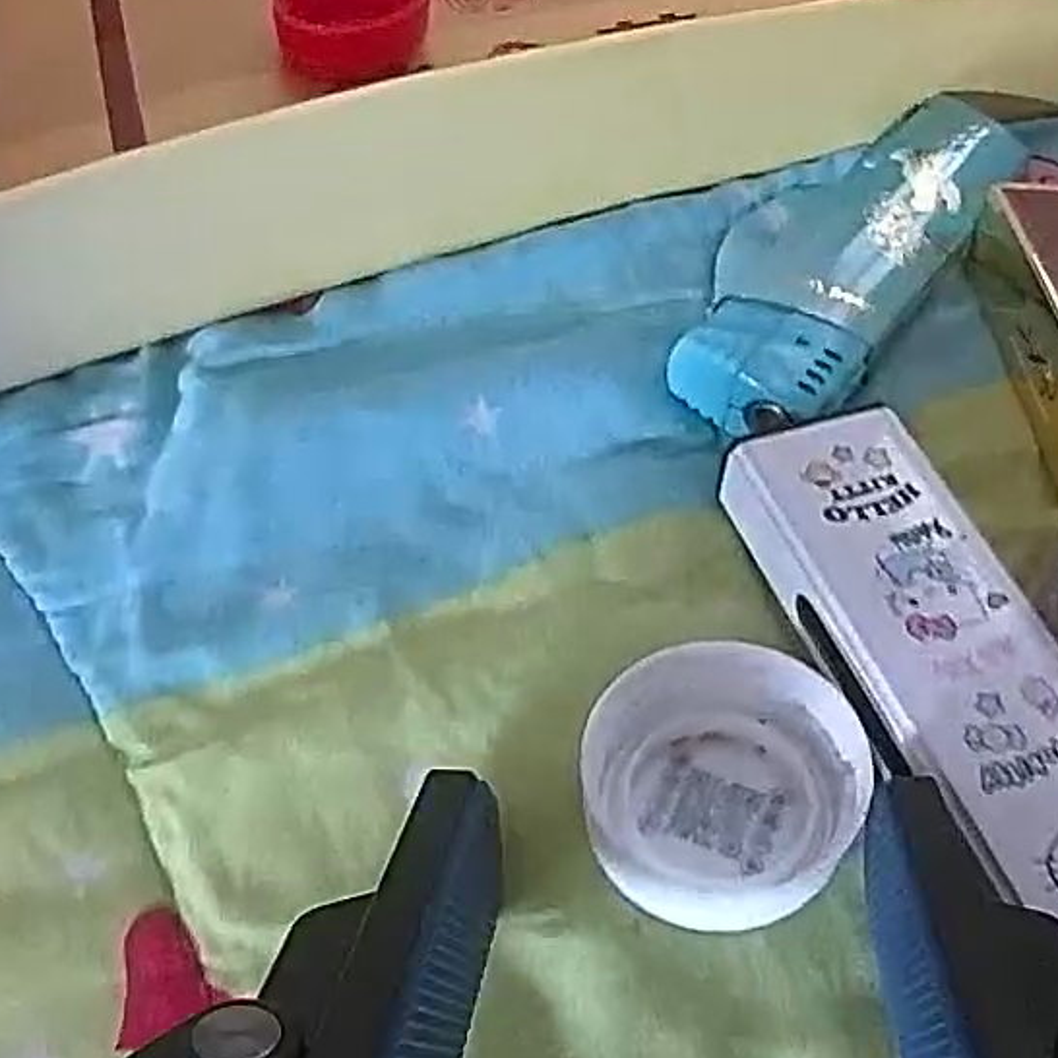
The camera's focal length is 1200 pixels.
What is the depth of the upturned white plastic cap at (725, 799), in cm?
13.1
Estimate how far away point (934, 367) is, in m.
0.176
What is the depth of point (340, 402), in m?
0.163
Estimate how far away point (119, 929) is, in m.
0.114
